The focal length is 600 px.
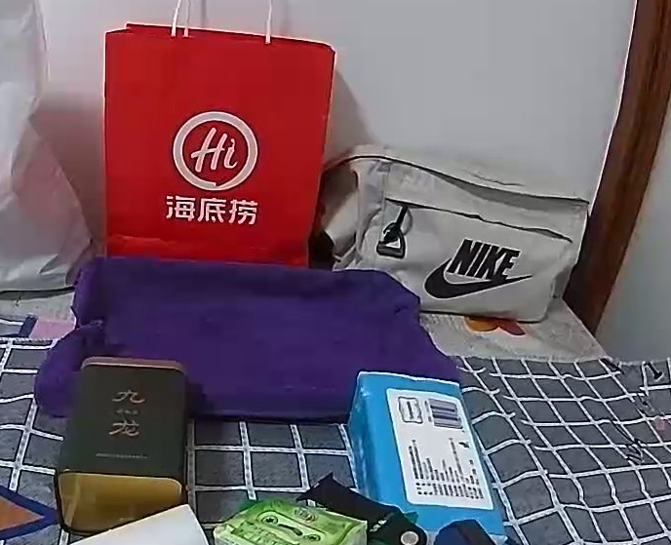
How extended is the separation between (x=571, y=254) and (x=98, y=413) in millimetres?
610

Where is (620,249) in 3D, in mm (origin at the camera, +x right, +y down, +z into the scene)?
(456, -49, 876)

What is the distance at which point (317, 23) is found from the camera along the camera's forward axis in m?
0.679

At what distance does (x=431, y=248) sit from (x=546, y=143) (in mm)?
299

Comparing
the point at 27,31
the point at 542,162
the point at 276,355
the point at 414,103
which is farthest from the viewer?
the point at 542,162

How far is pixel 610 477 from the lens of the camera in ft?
1.632

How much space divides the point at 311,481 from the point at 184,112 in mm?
368

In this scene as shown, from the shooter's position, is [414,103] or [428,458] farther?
[414,103]

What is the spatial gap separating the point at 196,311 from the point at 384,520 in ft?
1.078

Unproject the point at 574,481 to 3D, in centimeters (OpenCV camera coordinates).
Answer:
(22.2, 17.2, 48.4)

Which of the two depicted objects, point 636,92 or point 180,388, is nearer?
point 180,388

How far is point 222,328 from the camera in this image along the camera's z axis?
1.908 feet

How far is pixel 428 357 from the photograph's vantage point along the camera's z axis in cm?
56.8

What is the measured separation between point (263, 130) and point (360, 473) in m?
0.348

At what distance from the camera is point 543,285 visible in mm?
733

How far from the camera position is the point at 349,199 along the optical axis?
0.692 meters

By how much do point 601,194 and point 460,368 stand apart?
1.479ft

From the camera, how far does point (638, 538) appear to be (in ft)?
1.455

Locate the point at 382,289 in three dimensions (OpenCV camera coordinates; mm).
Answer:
(53, 18, 664)

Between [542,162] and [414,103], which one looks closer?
[414,103]

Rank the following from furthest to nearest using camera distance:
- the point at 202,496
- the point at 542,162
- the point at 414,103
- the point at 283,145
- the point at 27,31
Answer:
the point at 542,162, the point at 414,103, the point at 283,145, the point at 27,31, the point at 202,496

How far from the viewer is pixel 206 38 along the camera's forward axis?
0.545 m

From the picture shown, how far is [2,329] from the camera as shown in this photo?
503mm
